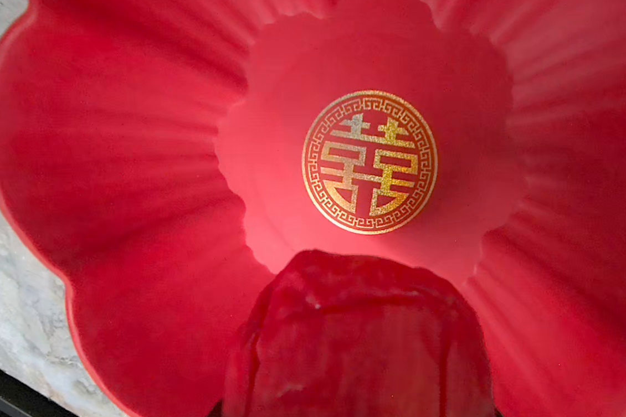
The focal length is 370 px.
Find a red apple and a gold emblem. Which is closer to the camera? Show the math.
Red apple: pixel (358, 386), depth ≈ 6.4 cm
Gold emblem: pixel (369, 161), depth ≈ 17.0 cm
Depths: 6.4 < 17.0
Closer: red apple
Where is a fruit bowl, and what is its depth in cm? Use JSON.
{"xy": [127, 155], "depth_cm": 15.1}
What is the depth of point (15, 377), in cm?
22.3
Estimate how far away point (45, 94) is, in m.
0.130
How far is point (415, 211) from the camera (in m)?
0.174
